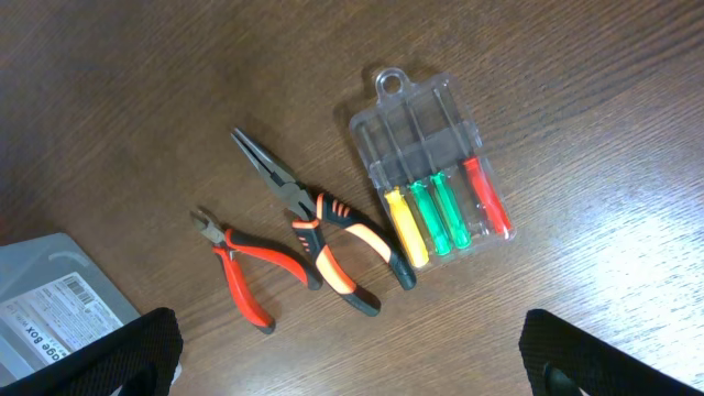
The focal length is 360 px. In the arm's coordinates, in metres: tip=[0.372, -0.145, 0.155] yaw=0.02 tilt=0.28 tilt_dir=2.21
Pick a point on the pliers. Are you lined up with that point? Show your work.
Pliers: at (326, 209)
Spot straight below the gripper: (386, 205)
Error right in the image ≈ -0.042 m
Error up in the image ≈ -0.005 m
Image right, in the arm's axes = (cos(yaw), sin(yaw)) = (cos(0.02), sin(0.02)) = (1.000, 0.020)
Image up, in the arm's axes = (-sin(yaw), cos(yaw)) = (-0.020, 1.000)
Move = error right × image right + error up × image up = -0.042 × (1.000, 0.020) + (-0.005) × (-0.020, 1.000) = (-0.042, -0.006) m
Goal = tip + move = (0.372, -0.145) + (-0.042, -0.006) = (0.330, -0.151) m
Distance to move = √((-0.042)² + (-0.006)²) = 0.042 m
Lined up (within 0.02 m)? 0.042 ≥ 0.02, so no
